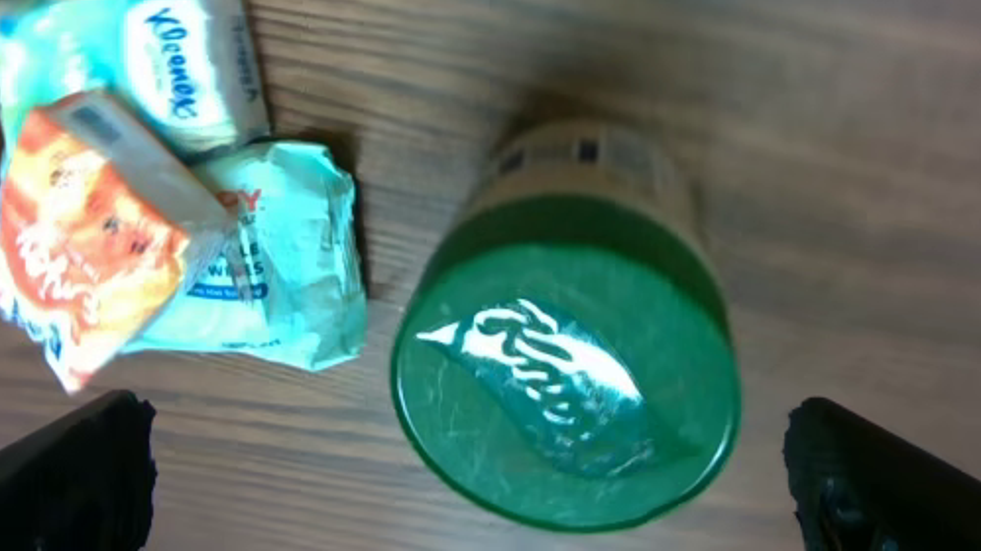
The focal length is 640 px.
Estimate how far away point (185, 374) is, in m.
0.25
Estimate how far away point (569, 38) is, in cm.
17.5
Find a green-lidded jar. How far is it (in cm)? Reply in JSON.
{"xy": [565, 370], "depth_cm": 10.7}
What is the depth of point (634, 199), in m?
0.13
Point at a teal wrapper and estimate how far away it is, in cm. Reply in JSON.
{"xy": [278, 180], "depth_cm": 18.2}
